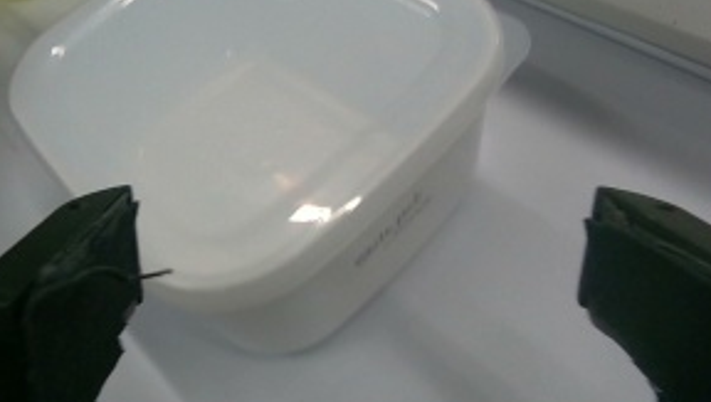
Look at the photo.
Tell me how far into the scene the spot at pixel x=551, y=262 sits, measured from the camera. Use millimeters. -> 172 millimeters.
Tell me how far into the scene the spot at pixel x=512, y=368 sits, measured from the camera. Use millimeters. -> 158 millimeters.
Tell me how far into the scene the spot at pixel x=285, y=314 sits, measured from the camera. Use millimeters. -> 152 millimeters.
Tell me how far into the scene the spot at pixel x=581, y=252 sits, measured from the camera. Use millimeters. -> 173 millimeters.
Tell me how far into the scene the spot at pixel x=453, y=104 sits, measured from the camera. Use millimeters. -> 125 millimeters.
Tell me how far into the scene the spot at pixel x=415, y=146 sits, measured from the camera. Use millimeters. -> 121 millimeters.
